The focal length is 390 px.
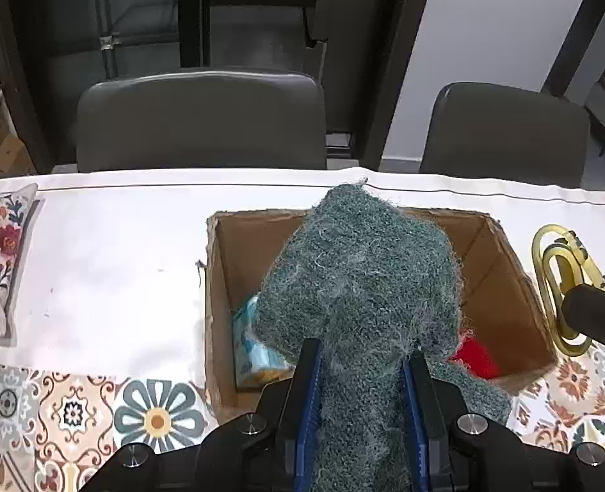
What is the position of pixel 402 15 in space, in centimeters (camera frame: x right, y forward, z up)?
(29.8, 109.1, 75.0)

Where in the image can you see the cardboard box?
(224, 302)

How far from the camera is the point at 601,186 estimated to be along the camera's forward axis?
5.872 ft

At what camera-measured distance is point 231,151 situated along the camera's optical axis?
1.776ft

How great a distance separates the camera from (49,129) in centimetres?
144.3

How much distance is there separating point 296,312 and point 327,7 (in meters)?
1.487

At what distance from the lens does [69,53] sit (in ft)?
3.926

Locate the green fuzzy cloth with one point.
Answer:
(362, 302)

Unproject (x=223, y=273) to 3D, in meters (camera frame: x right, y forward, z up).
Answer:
(-0.065, 0.319, -0.022)

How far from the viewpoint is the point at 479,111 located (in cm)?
56.3

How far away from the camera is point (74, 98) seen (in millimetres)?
1356

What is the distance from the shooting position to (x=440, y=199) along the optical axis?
532mm

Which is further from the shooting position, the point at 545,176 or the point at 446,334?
the point at 545,176

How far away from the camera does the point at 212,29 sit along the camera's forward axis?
2531 millimetres

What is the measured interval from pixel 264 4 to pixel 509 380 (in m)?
3.215

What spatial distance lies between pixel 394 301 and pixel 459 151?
0.549 meters

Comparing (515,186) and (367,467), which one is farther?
(515,186)

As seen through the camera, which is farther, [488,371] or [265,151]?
[265,151]

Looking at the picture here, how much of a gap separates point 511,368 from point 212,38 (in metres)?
2.794
